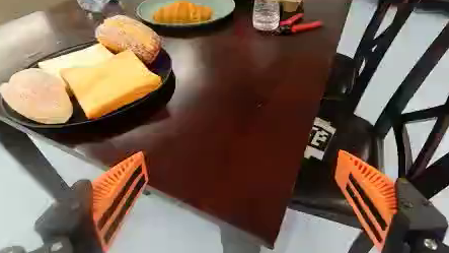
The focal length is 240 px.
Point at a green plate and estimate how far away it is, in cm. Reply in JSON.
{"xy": [221, 3], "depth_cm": 68.0}
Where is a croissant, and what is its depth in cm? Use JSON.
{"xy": [182, 11], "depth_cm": 57.0}
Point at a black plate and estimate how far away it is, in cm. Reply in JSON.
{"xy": [162, 65], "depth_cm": 43.9}
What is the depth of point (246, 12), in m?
0.655
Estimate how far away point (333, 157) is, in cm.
66.1
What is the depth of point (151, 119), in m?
0.345
